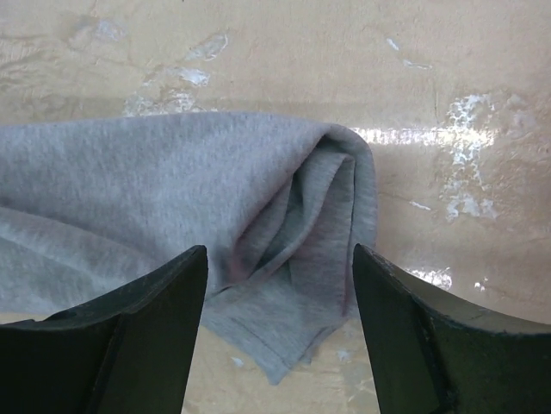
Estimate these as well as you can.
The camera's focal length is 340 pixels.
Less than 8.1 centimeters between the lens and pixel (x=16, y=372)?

Yes

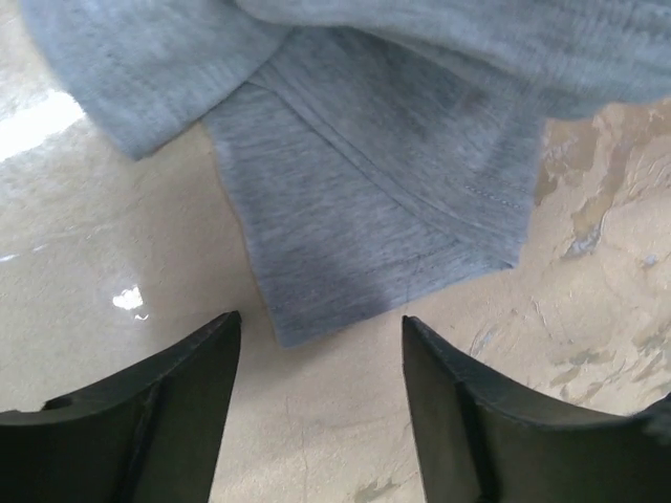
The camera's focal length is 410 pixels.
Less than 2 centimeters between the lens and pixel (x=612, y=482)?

No

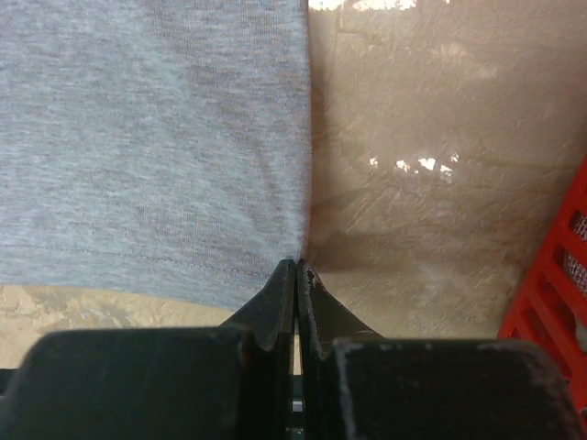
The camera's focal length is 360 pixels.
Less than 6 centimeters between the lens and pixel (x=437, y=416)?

Yes

